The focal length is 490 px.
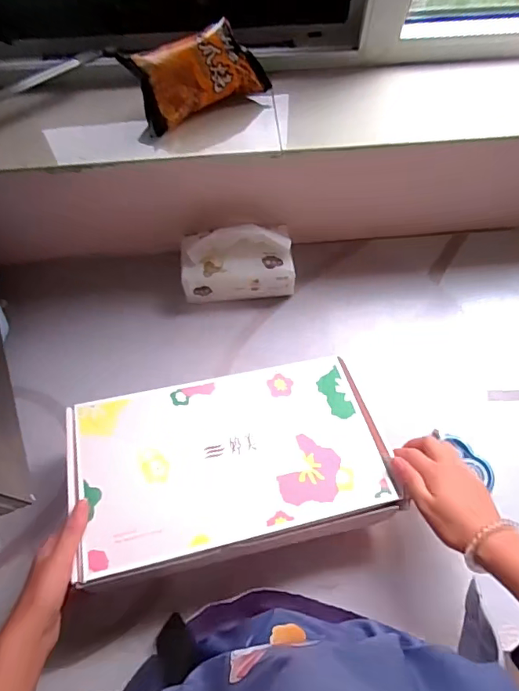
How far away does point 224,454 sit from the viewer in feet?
1.739

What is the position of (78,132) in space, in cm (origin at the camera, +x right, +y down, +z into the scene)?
(-23.7, -27.8, 63.7)

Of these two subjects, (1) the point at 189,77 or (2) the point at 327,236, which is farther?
(2) the point at 327,236

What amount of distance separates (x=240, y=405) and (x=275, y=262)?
0.699 feet

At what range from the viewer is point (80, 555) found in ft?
1.498

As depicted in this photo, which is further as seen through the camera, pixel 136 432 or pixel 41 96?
pixel 41 96

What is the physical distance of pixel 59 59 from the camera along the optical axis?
2.008ft

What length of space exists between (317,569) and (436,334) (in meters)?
0.357

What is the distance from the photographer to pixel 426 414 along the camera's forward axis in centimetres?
65.6

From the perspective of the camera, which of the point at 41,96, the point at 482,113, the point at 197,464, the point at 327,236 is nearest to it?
the point at 197,464

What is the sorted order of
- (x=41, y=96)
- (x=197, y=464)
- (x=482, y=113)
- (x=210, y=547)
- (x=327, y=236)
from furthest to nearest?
(x=327, y=236) > (x=482, y=113) > (x=41, y=96) > (x=197, y=464) > (x=210, y=547)

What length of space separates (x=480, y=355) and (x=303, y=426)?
0.300 meters

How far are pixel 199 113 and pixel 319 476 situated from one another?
17.82 inches

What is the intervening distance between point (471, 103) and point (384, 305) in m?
0.293

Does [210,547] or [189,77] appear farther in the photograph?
[189,77]

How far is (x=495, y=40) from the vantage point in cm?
59.4

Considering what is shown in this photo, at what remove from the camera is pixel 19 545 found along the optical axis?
1.906 feet

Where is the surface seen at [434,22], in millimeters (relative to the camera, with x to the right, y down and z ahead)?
(212, -391, 589)

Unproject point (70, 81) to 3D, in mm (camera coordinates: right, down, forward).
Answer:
(-237, -330, 611)

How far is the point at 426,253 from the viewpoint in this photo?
2.440 feet

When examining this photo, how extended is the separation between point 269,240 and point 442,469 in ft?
1.164

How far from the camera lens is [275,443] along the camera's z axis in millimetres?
540

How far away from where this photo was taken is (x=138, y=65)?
547 millimetres
